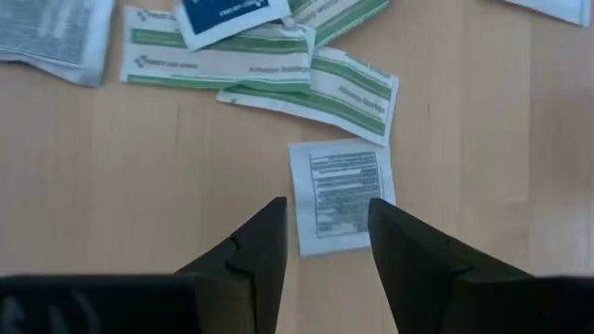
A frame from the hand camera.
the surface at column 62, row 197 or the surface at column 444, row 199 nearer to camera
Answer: The nearer to the camera, of the surface at column 62, row 197 and the surface at column 444, row 199, is the surface at column 62, row 197.
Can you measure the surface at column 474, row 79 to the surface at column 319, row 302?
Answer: The real-world distance between the surface at column 474, row 79 and the surface at column 319, row 302 is approximately 0.150 m.
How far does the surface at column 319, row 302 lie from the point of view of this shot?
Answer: The surface at column 319, row 302 has a depth from the camera of 0.149 m.
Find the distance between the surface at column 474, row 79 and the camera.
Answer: The camera sees the surface at column 474, row 79 at a depth of 0.171 m.
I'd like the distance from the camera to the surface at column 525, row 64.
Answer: In camera coordinates, the surface at column 525, row 64 has a depth of 0.180 m.
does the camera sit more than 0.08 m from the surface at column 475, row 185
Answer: yes
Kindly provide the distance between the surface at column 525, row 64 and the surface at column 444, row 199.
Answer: The distance from the surface at column 525, row 64 to the surface at column 444, row 199 is 0.099 m.
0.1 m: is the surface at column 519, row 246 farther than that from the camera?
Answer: yes
